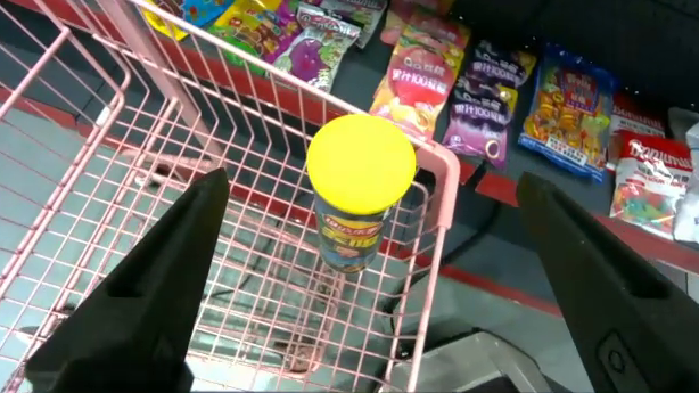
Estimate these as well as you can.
Prompt: In this picture, how far from the camera is the yellow lid located at <361, 169>? Tell me briefly.
Response: Roughly 23.6 cm.

Prompt: Give the depth of pixel <403, 109> relative to the camera. Tell me briefly.
Response: Close to 59.1 cm.

Prompt: Are the camera and pixel <611, 91> more than 100 cm apart?
Response: Nope

Prompt: Which is at less depth: pixel <649, 276> or pixel <580, 51>? Tell me briefly.
Response: Pixel <649, 276>, it seems.

Prompt: Pixel <658, 365> — depth? Tell me briefly.
Response: Roughly 6.9 cm from the viewpoint.

